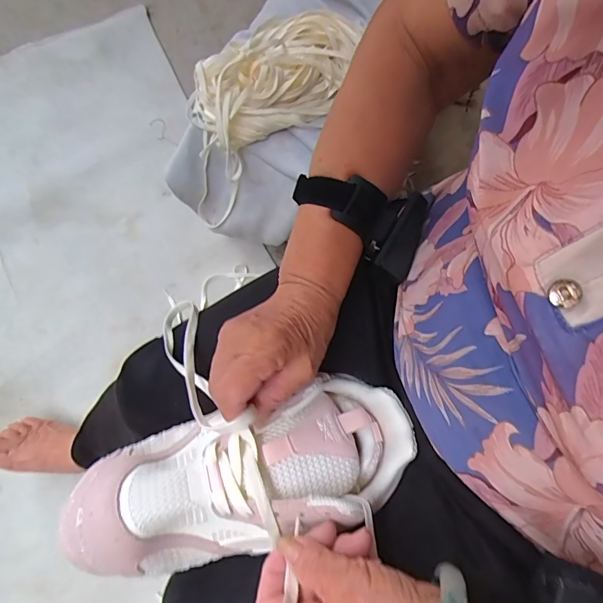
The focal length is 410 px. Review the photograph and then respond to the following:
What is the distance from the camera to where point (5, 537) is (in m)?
0.679

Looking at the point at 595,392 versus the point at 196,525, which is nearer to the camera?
the point at 595,392

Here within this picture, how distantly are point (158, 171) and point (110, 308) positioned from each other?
1.017 feet

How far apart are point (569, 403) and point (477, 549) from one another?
0.153m

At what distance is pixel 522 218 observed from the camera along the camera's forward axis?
0.638ft

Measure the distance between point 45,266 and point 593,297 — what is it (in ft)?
2.958

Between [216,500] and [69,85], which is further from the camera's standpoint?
[69,85]

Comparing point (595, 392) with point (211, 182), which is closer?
point (595, 392)

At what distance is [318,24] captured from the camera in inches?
22.19

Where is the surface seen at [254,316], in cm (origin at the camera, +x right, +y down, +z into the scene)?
(-3.2, 1.0, 28.1)

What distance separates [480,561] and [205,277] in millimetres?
644

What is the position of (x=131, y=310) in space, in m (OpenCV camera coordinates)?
(-0.322, 0.017, 0.793)

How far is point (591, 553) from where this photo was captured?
0.231 meters

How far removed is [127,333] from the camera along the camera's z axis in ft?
2.550

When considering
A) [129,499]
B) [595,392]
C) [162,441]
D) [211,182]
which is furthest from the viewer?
[211,182]

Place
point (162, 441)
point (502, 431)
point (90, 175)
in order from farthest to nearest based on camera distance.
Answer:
point (90, 175) → point (162, 441) → point (502, 431)

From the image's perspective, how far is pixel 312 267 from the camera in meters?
0.297

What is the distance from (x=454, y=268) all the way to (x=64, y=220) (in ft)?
2.716

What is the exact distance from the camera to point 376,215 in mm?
313

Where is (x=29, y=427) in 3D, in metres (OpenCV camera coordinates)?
(-0.437, 0.203, 0.675)

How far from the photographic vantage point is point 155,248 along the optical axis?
0.821m

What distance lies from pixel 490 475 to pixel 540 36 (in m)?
0.245

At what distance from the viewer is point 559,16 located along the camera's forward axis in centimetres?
17.6
